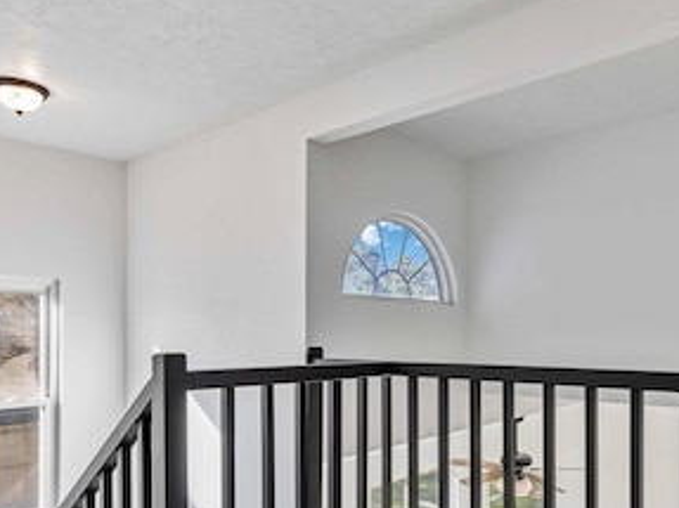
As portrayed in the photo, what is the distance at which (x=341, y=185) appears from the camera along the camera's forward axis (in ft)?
12.3

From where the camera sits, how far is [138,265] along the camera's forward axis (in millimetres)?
4681

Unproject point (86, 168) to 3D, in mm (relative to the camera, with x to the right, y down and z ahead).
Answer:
(-1744, -550, 4734)

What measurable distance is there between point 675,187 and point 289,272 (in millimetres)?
2402

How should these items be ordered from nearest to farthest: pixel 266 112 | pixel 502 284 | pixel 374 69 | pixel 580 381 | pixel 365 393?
pixel 580 381, pixel 365 393, pixel 374 69, pixel 266 112, pixel 502 284

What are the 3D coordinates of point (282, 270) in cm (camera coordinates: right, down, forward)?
(-30, 11, 353)

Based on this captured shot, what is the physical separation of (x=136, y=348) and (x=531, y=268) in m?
2.88

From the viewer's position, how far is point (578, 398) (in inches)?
167

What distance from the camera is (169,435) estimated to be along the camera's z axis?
184 cm

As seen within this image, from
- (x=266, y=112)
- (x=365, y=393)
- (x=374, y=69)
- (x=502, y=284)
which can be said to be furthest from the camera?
(x=502, y=284)

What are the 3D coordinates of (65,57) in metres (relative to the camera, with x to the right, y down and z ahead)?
(-1.24, -0.87, 3.19)

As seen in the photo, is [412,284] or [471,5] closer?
[471,5]

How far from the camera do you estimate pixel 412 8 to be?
106 inches

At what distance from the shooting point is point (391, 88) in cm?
312

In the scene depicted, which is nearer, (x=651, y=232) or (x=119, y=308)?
(x=651, y=232)

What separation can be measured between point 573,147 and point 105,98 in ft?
9.57

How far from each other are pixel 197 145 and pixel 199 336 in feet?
3.99

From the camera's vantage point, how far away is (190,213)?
4.24 m

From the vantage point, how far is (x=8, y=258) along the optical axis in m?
4.28

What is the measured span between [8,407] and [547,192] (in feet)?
12.8

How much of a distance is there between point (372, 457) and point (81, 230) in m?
2.57

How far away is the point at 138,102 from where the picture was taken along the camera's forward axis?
372 cm

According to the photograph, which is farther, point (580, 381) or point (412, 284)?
point (412, 284)
